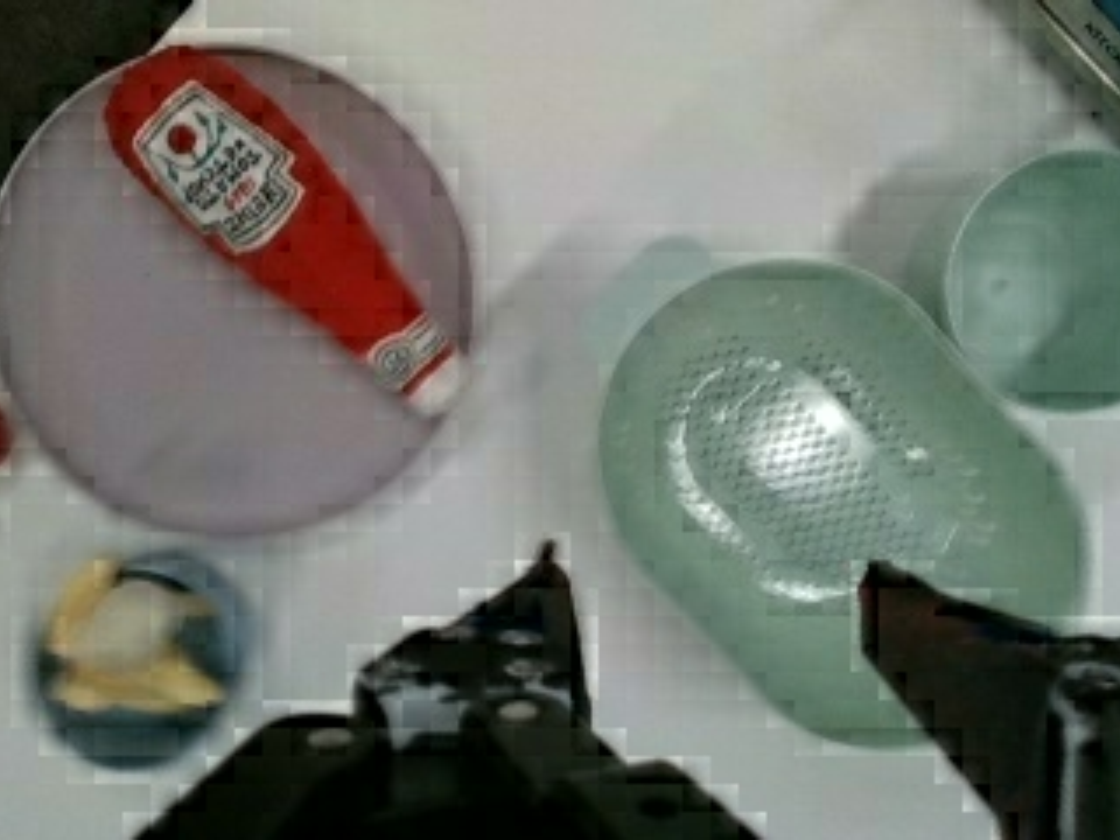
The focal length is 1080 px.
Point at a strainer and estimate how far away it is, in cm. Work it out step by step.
Pixel: (827, 474)
Edge pixels: (691, 615), (965, 371)
Apparent size = sqrt((965 - 691)**2 + (615 - 371)**2) = 367 px
Actual size ~ 17.7 cm
Distance = focal length * actual size / apparent size = 1080 * 17.7 / 367 = 52.1 cm
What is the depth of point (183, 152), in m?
0.53
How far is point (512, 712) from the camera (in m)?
0.11
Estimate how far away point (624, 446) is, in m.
0.54
